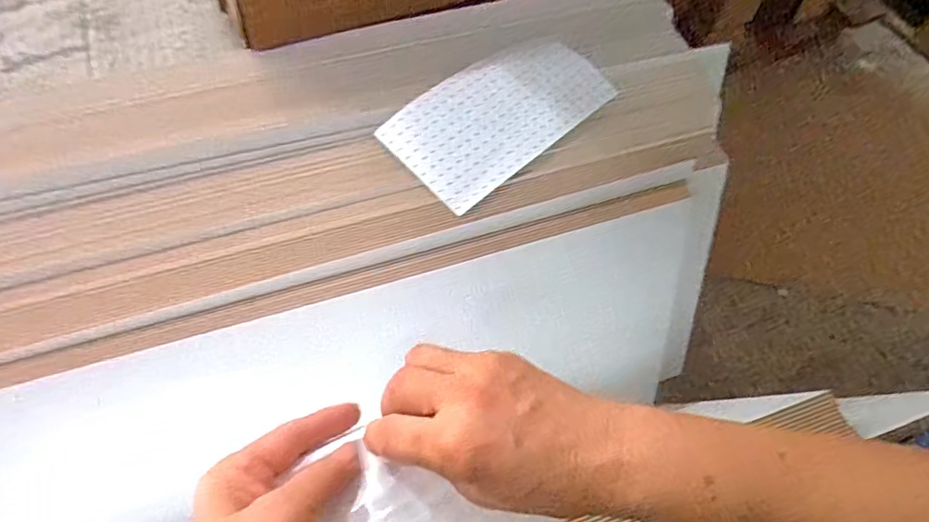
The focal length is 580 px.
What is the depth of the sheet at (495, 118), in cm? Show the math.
Edge pixels: (414, 176), (576, 50)
Actual span ≈ 20.7 cm
Apparent span = √((576 − 414)² + (176 − 50)²) = 205 px
Distance = focal length × actual span / apparent span = 580 × 20.7 / 205 = 58.6 cm
